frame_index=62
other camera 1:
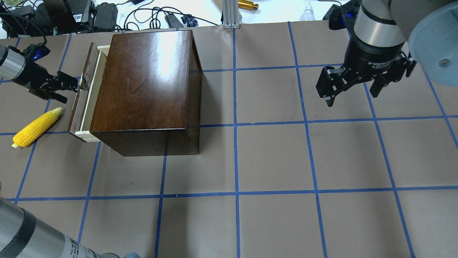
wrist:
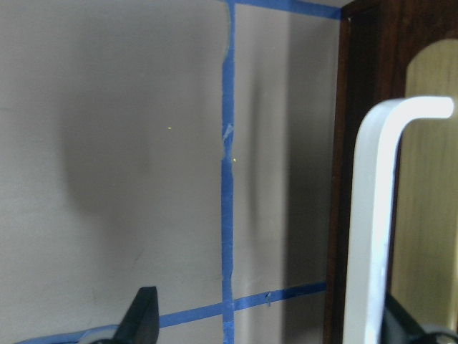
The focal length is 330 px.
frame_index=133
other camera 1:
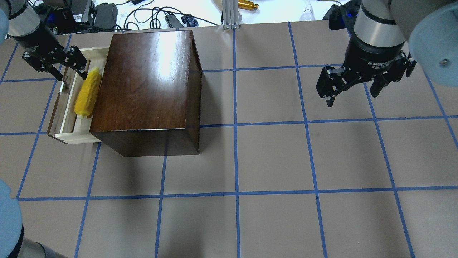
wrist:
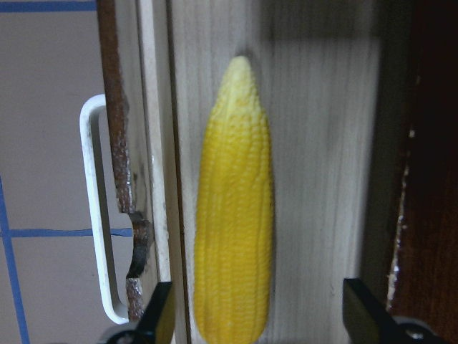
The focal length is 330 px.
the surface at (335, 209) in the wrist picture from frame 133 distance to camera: 7.4 inches.
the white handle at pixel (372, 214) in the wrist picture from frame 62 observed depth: 5.2 inches.
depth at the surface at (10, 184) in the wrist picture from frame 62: 8.2 inches.
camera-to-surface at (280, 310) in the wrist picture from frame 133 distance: 8.0 inches.
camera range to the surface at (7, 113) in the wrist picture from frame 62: 8.0 inches.
